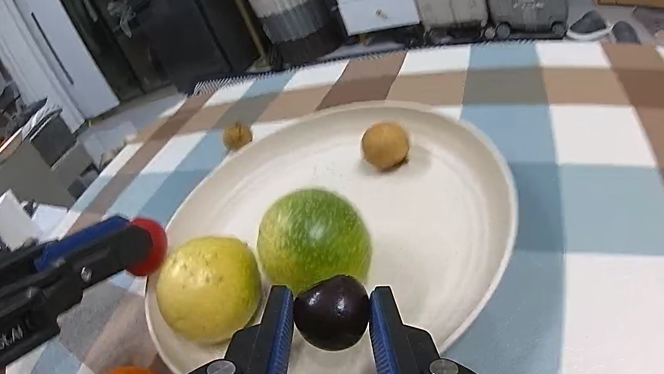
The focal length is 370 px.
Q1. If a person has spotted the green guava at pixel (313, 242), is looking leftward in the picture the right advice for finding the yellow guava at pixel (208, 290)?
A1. yes

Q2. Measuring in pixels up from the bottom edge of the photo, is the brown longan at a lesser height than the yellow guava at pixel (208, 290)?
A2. no

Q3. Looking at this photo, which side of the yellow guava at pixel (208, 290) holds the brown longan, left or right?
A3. right

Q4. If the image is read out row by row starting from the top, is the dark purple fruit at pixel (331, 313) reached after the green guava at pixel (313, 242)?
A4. yes

